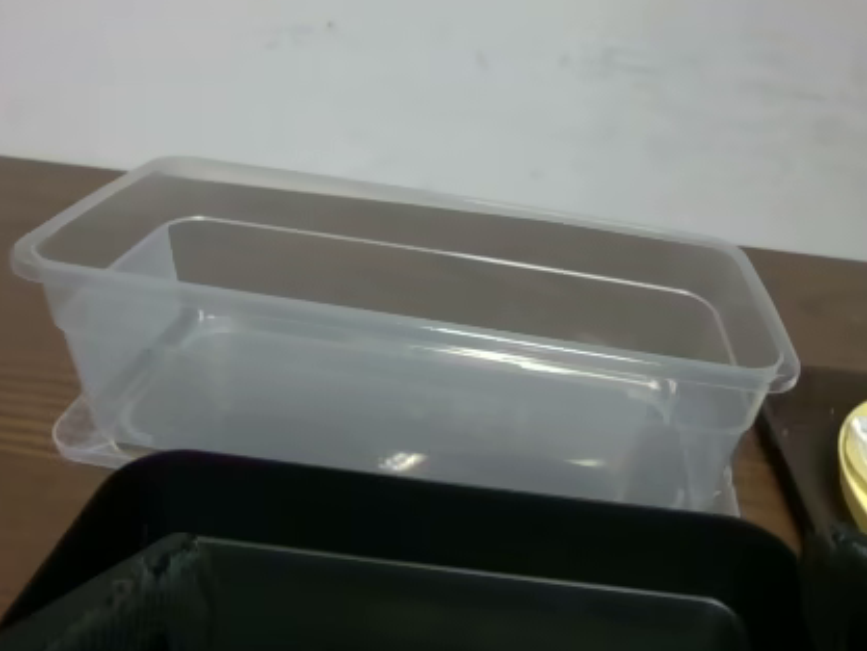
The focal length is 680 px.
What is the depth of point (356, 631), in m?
0.25
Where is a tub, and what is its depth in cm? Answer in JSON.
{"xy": [414, 346], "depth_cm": 25.9}
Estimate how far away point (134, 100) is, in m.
0.57
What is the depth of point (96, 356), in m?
0.28
